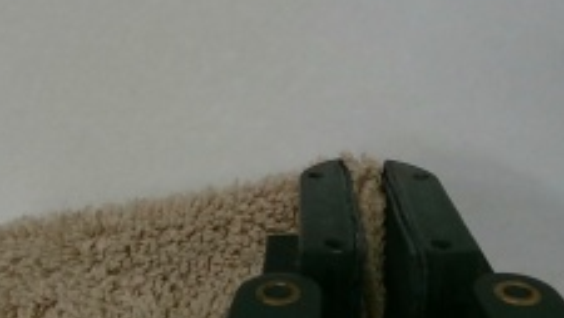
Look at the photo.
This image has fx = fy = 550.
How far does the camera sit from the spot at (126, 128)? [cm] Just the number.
16
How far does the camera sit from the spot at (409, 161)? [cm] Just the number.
13
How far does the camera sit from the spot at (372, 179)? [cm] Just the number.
11
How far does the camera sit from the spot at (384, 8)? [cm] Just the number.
16
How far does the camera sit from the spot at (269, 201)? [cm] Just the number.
12
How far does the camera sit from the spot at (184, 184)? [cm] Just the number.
15
